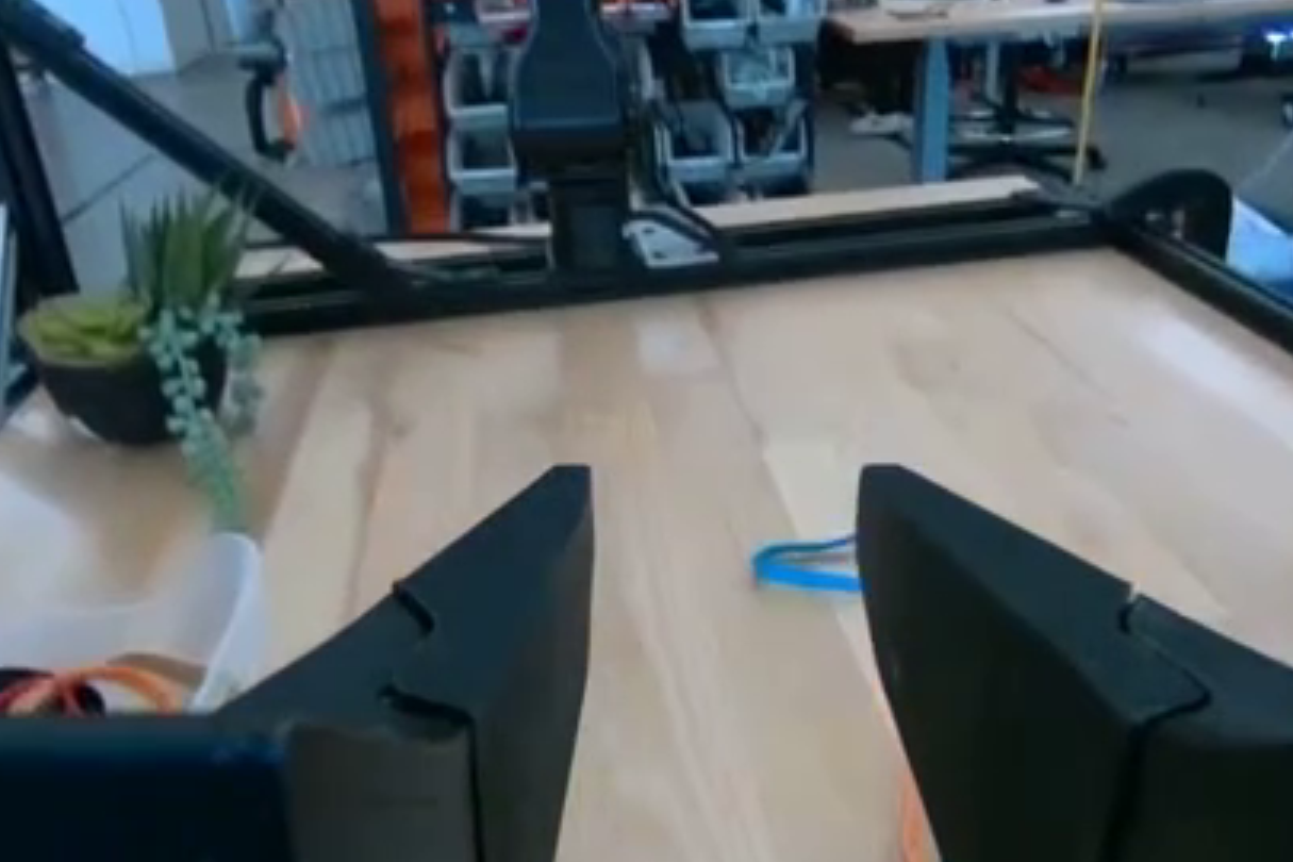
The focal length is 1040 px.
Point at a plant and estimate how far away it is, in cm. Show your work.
Location: (186, 241)
Endpoints: (158, 366), (253, 358)
Size in the image = √((253 − 158)² + (366 − 358)²) = 95 px
Actual size ≈ 5.2 cm
Depth = focal length × actual size ÷ size in the image = 1040 × 5.2 ÷ 95 = 56.9 cm
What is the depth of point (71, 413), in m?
0.538
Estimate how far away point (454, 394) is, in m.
0.579
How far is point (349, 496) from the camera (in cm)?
49.1
